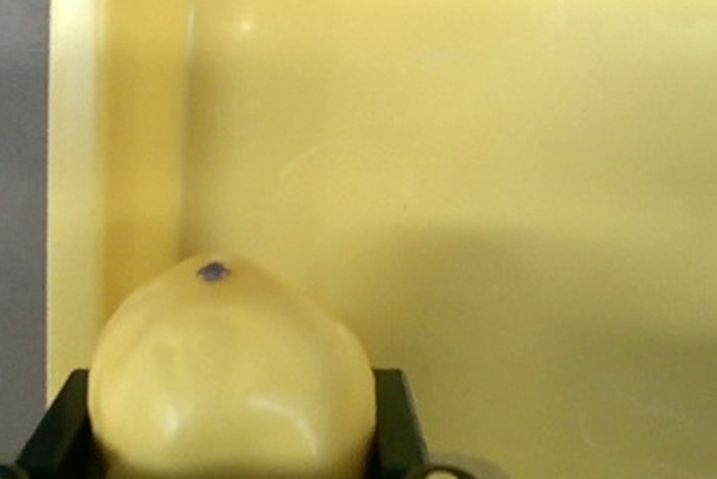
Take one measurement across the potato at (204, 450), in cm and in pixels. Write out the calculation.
True span ~ 4.4 cm
Edge pixels: (95, 446), (367, 456)
Apparent span = sqrt((367 - 95)**2 + (456 - 446)**2) = 272 px
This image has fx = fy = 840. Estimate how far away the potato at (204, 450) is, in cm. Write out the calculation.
Distance = focal length * true span / apparent span = 840 * 4.4 / 272 = 13.6 cm
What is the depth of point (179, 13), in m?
0.22
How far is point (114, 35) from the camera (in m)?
0.20
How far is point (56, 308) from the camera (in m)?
0.21
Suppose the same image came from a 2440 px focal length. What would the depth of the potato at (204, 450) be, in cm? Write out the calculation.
Distance = focal length * true span / apparent span = 2440 * 4.4 / 272 = 39.5 cm
